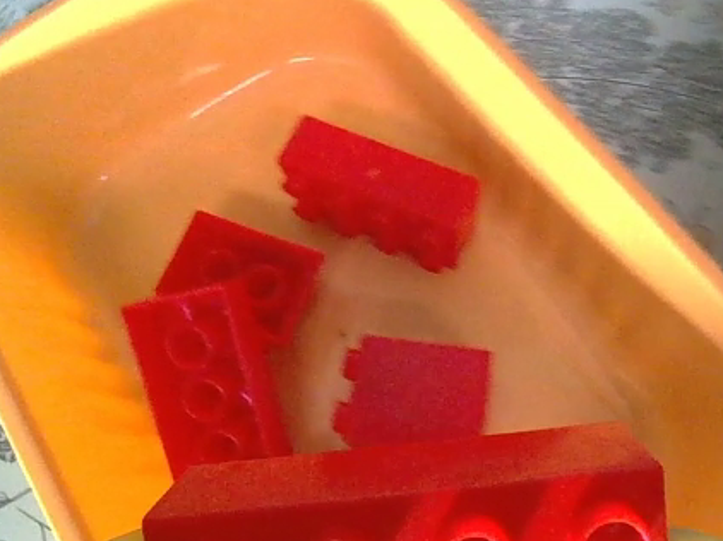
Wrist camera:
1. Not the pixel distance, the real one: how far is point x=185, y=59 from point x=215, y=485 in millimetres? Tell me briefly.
I get 202mm.
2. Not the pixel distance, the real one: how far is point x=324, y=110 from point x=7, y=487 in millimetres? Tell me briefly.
I get 175mm.
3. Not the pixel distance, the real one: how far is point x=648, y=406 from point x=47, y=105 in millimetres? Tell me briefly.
I get 217mm.
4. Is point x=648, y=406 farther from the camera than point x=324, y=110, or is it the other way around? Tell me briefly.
Looks like point x=324, y=110.
